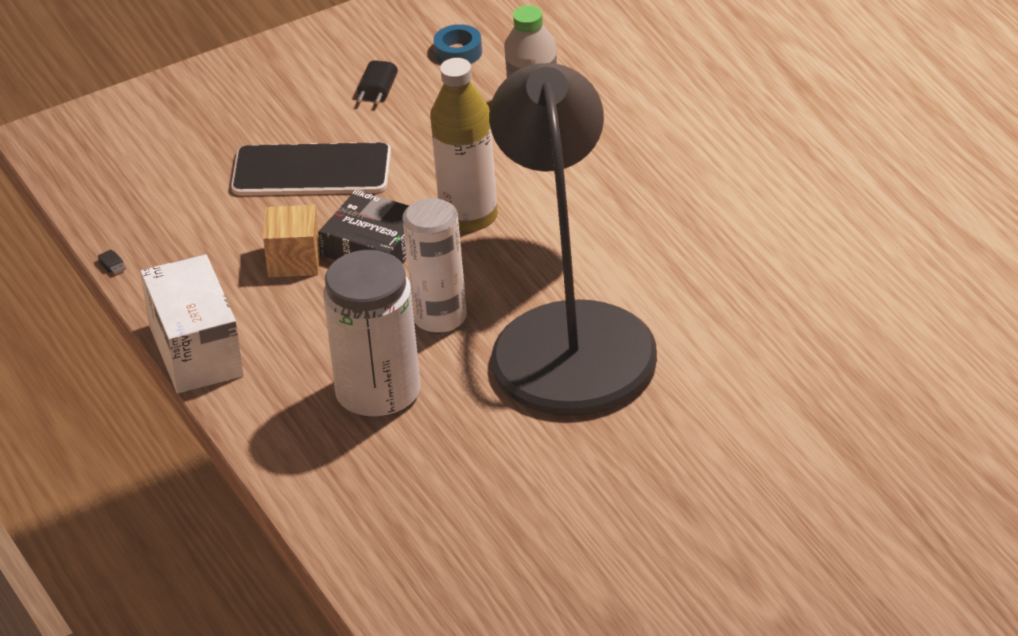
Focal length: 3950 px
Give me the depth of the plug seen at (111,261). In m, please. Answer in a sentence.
The depth is 3.98 m.

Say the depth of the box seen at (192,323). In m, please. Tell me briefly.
Around 3.80 m.

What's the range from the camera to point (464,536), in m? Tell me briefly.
Somewhere near 3.65 m.

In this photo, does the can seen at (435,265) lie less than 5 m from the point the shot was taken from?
Yes

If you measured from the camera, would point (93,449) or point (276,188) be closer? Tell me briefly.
point (276,188)

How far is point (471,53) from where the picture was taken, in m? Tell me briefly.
Roughly 4.20 m.

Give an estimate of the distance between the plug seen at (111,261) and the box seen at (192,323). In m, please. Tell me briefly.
Best guess: 0.21 m.

